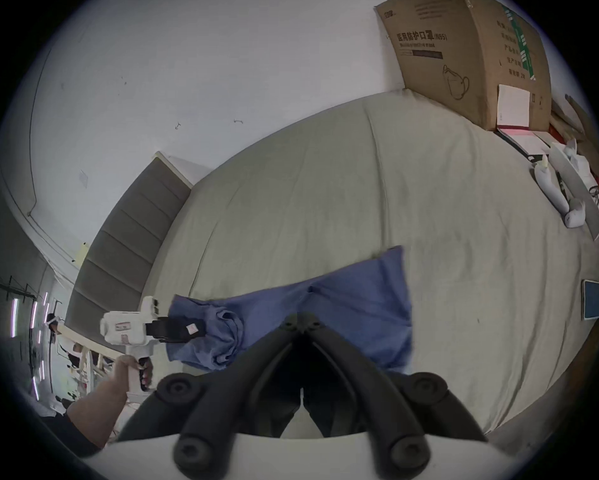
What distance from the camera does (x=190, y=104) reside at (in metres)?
0.69

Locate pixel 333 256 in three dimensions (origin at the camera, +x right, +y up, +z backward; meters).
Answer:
(0.055, -0.028, -0.289)

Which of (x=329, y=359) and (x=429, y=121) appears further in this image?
(x=429, y=121)

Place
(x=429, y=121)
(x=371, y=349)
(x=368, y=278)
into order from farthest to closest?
(x=429, y=121) > (x=368, y=278) > (x=371, y=349)

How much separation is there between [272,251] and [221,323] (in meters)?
0.17

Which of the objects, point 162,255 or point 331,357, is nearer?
point 331,357

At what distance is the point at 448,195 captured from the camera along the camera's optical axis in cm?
24.1

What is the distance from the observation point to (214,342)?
27.0 cm

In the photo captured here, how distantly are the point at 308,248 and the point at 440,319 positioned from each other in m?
0.24

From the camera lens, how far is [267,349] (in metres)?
0.07

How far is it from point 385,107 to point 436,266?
666 millimetres

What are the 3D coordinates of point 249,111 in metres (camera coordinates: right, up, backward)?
(-0.271, 0.693, -0.783)

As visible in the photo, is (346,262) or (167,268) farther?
(167,268)

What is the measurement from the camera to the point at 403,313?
18.8 cm

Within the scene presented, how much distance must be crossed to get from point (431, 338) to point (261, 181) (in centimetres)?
58.8

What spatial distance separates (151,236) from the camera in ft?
2.52

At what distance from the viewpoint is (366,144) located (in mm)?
428

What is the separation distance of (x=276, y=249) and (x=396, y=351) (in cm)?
27.6

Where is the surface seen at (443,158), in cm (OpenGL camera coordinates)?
(31.7, 17.9, -28.5)

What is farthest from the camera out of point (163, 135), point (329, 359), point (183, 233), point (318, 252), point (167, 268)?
point (163, 135)

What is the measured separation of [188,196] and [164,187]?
19.6cm

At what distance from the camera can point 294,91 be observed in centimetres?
70.9

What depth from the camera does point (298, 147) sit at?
0.60 metres
